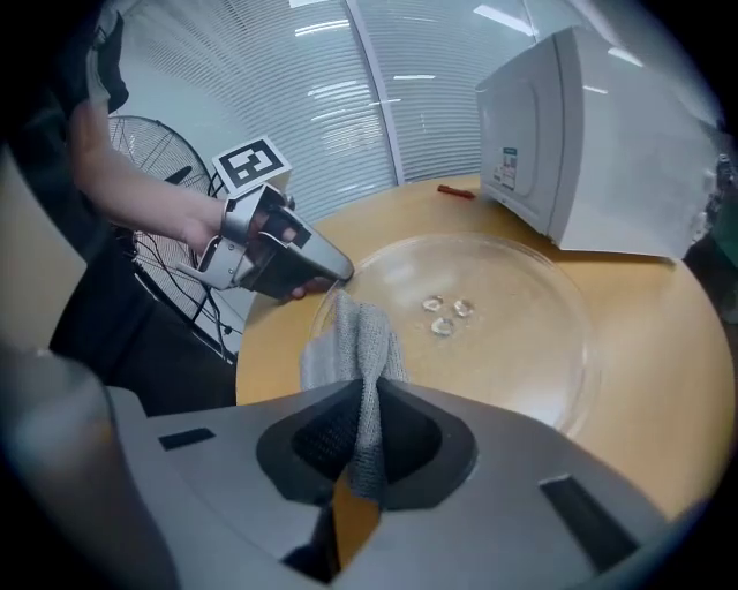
The depth of the spot at (506, 199) is 24cm.
The spot at (355, 363) and the spot at (248, 348) are 15cm apart.
The distance between the lens and the spot at (248, 348) is 18cm.
Seen from the camera, the spot at (355, 363) lies at a depth of 11cm.
